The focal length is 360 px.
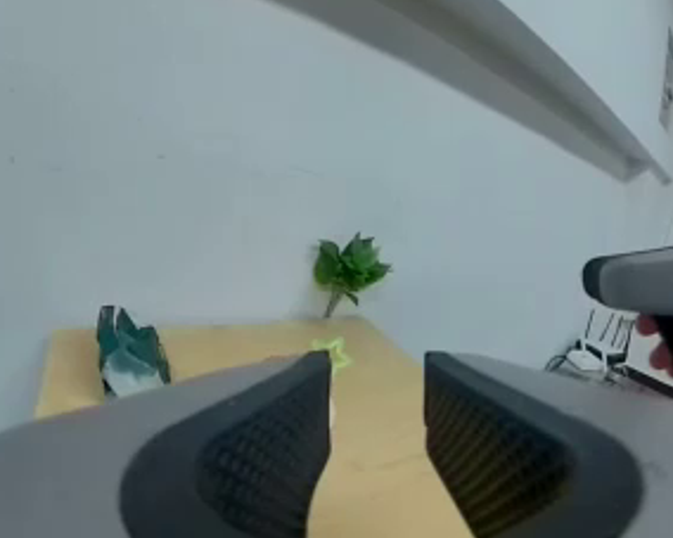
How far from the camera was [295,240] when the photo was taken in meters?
0.72

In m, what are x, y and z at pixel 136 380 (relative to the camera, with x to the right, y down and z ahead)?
(-0.250, 0.147, 0.438)

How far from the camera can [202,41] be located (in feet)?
1.61

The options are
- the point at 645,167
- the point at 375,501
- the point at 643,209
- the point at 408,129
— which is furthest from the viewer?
the point at 643,209

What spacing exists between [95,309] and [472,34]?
39.95 inches

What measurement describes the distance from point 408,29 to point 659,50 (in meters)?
1.65

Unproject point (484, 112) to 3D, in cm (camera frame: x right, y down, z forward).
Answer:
(40.3, -41.7, 85.1)

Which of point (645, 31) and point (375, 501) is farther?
point (645, 31)

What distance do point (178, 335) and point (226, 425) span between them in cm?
61.6

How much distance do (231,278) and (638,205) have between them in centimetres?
238.7

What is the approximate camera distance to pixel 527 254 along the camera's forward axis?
121.1 centimetres

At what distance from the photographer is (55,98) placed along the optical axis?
1.405 ft

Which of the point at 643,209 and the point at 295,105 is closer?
the point at 295,105

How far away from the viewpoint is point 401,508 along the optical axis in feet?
1.34

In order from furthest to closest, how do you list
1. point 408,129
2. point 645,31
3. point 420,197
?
point 645,31, point 420,197, point 408,129

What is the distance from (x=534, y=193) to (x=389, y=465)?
1027 millimetres

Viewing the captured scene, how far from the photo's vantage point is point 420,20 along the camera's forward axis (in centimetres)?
65.1

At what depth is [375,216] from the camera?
798mm

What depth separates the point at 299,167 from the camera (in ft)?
2.18

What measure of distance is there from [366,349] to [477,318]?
0.60m

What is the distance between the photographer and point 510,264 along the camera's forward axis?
1167mm

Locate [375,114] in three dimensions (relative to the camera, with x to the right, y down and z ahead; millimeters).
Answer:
(78, -320, 695)

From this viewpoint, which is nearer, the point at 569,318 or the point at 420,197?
the point at 420,197
